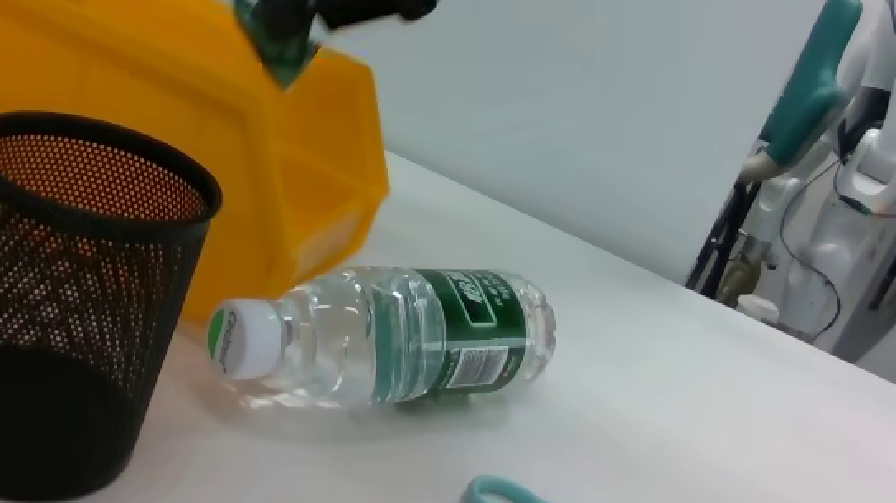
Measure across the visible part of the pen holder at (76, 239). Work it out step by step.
Physical span ≈ 12.9 cm
Opposite edges: (16, 499), (104, 123)
Span in pixels = √((104 − 16)² + (499 − 123)²) = 386 px
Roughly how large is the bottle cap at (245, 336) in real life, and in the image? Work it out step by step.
Physical span ≈ 2.9 cm
Opposite edges: (245, 299), (245, 378)
Span in pixels = 378 − 299 = 79 px
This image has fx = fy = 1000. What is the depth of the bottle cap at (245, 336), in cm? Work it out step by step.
Depth = focal length × physical span / span in pixels = 1000 × 2.9 / 79 = 36.7 cm
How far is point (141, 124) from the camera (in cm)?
44.6
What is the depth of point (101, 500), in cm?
33.9
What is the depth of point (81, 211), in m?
0.292
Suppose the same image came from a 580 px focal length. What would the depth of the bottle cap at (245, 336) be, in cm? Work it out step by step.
Depth = focal length × physical span / span in pixels = 580 × 2.9 / 79 = 21.3 cm
